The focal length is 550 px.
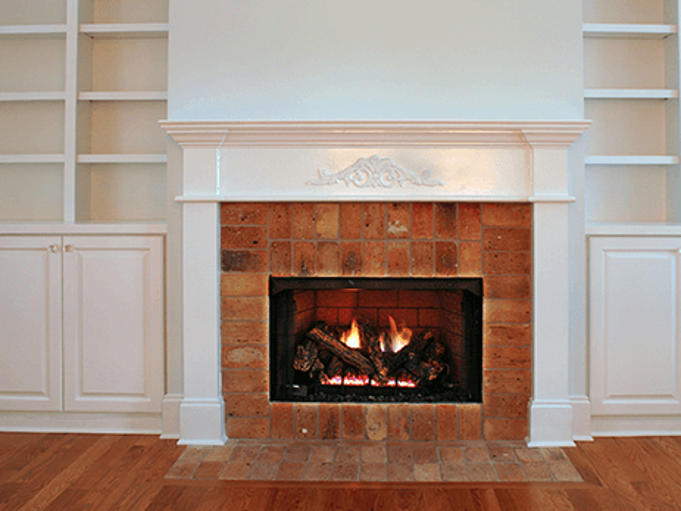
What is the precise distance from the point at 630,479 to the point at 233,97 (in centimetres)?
219

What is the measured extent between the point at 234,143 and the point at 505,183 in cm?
115

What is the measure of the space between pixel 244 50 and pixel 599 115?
5.63ft

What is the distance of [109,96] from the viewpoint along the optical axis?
8.68ft

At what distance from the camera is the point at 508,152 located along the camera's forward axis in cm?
228

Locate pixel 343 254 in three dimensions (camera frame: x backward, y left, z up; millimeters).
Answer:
(-2361, -15, 7)

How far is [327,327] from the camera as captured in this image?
2608mm

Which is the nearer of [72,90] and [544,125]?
[544,125]

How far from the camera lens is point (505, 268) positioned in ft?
7.61

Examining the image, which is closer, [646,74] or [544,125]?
[544,125]

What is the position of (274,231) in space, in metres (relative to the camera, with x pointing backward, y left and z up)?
(-2.39, 0.28, 0.10)

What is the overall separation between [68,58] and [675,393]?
10.3 ft

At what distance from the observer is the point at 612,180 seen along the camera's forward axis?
2.65 m

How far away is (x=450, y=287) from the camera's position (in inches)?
92.5

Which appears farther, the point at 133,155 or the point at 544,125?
the point at 133,155

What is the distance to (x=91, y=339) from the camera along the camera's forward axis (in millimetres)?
2520

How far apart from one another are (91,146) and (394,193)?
1601 millimetres

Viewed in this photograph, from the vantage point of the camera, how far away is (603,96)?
2.45m

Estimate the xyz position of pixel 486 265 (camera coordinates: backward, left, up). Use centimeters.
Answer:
(-232, -62, -4)

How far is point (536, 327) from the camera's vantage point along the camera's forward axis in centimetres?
231

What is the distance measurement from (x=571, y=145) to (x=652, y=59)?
79 cm
